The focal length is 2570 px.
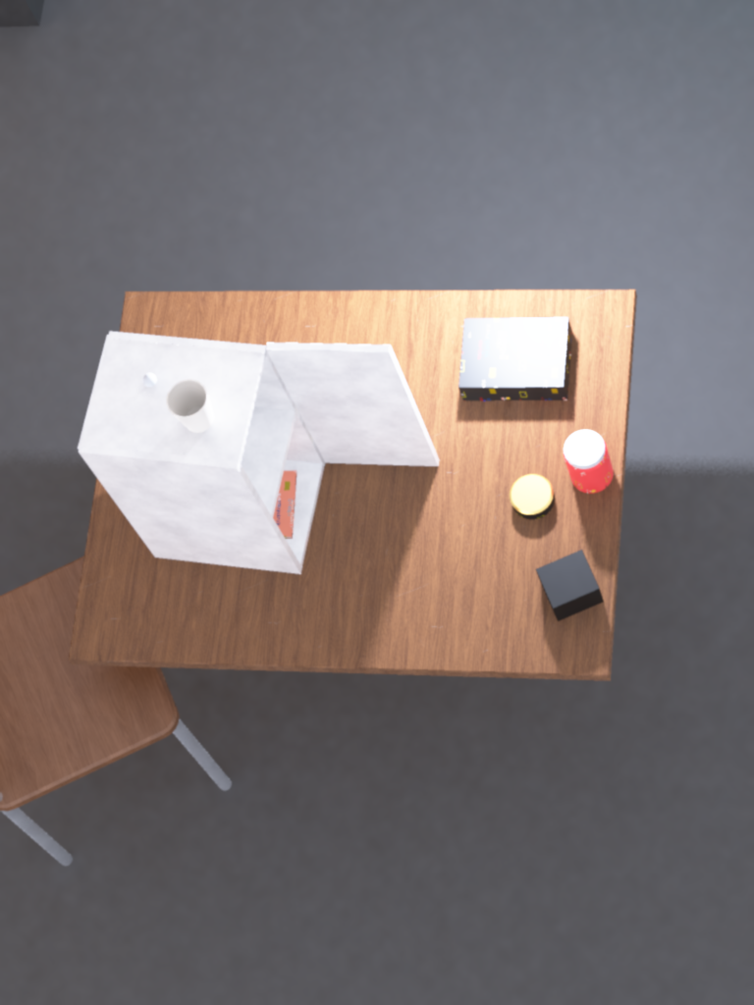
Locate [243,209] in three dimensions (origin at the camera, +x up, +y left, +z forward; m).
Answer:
(0.697, 0.316, 6.112)

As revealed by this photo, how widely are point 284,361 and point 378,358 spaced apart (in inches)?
7.18

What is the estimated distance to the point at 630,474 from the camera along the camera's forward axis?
564.1 centimetres

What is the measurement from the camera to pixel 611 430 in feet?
16.475

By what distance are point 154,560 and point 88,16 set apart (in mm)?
1900

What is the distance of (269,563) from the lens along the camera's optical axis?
197.29 inches

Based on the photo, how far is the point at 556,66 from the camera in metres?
6.099

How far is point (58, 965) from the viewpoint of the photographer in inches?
214.63

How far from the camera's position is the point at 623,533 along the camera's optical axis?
558.9cm

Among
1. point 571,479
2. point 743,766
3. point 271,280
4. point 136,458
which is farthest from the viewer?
point 271,280

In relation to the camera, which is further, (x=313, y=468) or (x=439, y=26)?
(x=439, y=26)

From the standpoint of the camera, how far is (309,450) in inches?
198.91

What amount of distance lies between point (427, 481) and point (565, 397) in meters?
0.318

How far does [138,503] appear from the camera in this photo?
484.3 cm

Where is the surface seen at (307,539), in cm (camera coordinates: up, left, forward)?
(-7.2, 13.6, 505.5)

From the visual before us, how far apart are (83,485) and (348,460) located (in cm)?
101.9

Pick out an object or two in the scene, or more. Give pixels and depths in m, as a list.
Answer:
- can [532,497]: 4.959 m
- jar [588,461]: 4.865 m

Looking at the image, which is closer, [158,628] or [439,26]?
[158,628]
